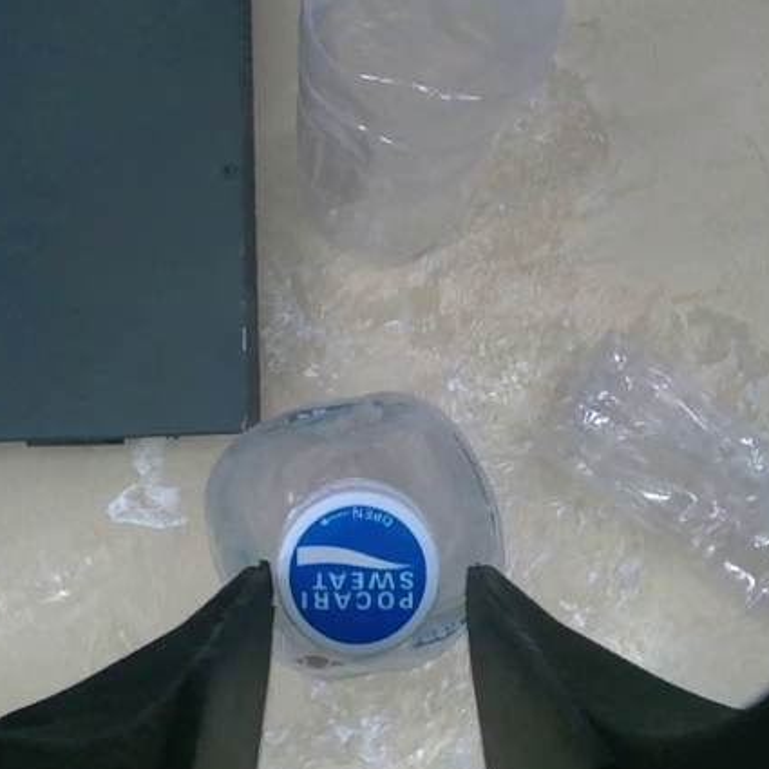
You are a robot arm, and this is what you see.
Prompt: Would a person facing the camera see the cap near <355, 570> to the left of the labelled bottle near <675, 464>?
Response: no

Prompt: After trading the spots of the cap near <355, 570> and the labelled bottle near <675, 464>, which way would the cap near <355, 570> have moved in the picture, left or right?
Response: right

